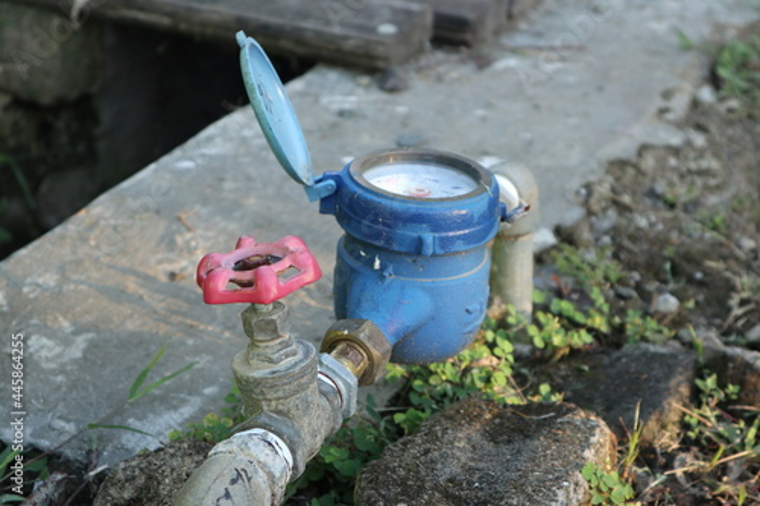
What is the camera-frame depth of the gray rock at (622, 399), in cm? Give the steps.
Edge pixels: (547, 374), (695, 374)
Physical size parallel to the image plane ≈ 31.8 cm
Apparent size = 695 − 547 = 148 px
Focal length ≈ 910 px
Depth = focal length × physical size ÷ apparent size = 910 × 31.8 ÷ 148 = 195.5 cm
